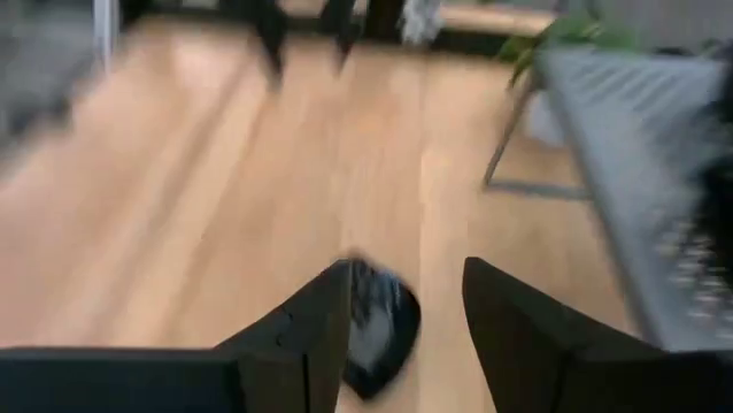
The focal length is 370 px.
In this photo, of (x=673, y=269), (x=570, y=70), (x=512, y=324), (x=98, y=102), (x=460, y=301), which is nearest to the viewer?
(x=512, y=324)

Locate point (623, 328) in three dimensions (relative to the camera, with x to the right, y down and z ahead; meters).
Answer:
(0.214, 0.102, 0.306)

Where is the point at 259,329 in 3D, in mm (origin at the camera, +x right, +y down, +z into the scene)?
(-19, 21, 64)

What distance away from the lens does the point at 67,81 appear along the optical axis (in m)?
0.478

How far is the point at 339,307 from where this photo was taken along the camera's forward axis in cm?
8.2

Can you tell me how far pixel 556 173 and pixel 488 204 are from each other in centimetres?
10.1

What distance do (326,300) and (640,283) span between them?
0.500ft

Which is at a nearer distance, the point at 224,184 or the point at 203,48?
the point at 224,184

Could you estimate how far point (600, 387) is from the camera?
0.051 metres

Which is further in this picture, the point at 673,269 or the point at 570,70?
the point at 570,70

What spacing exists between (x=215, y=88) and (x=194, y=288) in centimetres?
29.1

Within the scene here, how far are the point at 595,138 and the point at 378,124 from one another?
27.3cm

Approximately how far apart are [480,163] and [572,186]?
10.1 centimetres

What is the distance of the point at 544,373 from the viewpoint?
64 millimetres

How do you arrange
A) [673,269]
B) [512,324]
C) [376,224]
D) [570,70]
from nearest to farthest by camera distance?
[512,324] → [673,269] → [570,70] → [376,224]

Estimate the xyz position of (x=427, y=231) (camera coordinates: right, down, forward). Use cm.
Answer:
(5.9, 2.4, 35.9)

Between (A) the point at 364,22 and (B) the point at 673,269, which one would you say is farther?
(A) the point at 364,22

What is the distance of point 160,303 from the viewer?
299 mm

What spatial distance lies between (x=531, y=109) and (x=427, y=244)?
0.777 ft

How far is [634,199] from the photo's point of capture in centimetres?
18.9

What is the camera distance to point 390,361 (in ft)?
0.862

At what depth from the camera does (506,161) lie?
16.78 inches

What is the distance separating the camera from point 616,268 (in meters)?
0.173
